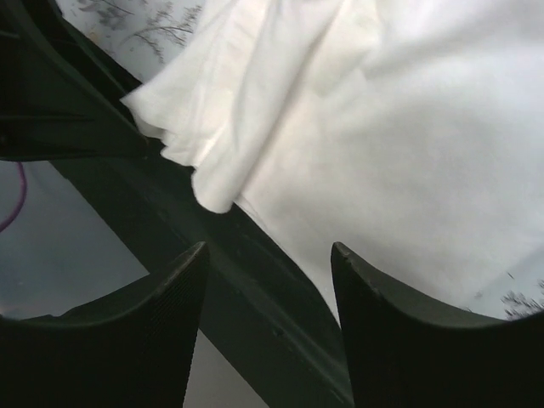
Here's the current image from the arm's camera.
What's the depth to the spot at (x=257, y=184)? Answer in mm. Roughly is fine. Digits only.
199

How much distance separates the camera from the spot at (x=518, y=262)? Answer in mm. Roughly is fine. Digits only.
136

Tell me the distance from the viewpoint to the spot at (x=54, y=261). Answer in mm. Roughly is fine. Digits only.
395

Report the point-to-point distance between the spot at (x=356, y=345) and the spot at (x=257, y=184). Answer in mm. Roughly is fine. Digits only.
116

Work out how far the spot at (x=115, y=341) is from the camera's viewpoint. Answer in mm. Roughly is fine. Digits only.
63

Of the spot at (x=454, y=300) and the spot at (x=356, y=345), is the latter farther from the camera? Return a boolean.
False

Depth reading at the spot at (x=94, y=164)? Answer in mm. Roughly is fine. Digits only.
301

